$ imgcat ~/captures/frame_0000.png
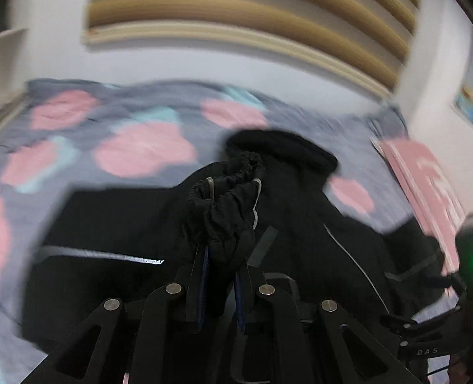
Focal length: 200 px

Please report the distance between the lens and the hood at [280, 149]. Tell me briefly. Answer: Roughly 44.5 cm from the viewpoint.
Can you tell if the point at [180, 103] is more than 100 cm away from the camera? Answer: no
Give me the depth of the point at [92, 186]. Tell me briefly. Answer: Maybe 31.2 cm.
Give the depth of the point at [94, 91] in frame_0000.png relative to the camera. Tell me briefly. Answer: 53.7 cm from the camera.
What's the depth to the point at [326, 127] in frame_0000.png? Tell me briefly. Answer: I'd say 71.6 cm.
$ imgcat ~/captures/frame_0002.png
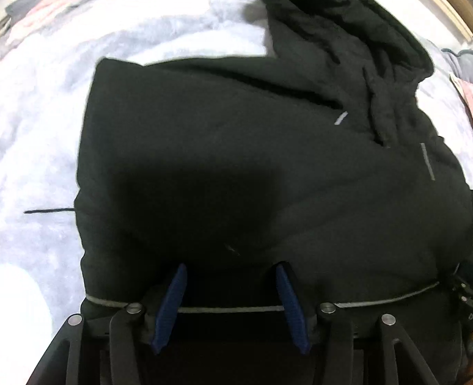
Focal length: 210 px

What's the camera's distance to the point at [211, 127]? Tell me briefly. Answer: The point at [211, 127] sits about 11.7 cm away.
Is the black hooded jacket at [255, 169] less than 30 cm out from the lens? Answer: yes
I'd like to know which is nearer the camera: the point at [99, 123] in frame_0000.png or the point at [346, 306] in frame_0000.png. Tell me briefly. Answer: The point at [346, 306] in frame_0000.png is closest.
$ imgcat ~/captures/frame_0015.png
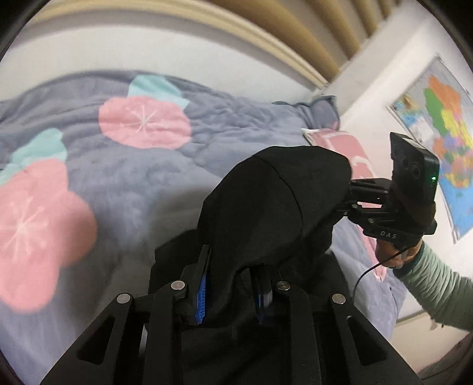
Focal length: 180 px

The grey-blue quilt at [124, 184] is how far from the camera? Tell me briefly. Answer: About 24.2 cm.
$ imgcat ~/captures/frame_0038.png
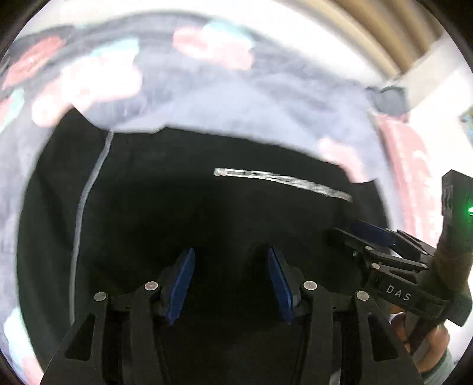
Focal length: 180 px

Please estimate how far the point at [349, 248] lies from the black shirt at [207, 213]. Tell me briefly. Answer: I'd say 13.2 cm.
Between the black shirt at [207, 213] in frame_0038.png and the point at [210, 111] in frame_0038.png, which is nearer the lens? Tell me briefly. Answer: The black shirt at [207, 213] in frame_0038.png is the nearer one.
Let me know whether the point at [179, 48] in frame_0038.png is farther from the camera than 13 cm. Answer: yes
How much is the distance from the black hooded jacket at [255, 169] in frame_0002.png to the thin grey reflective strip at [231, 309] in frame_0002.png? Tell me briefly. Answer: 8.0 cm
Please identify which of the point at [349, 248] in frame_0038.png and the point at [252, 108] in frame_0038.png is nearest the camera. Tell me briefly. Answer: The point at [349, 248] in frame_0038.png, it seems.
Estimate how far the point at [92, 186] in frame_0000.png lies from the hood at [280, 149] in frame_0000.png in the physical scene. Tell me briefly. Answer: Roughly 39.7 cm in a straight line.
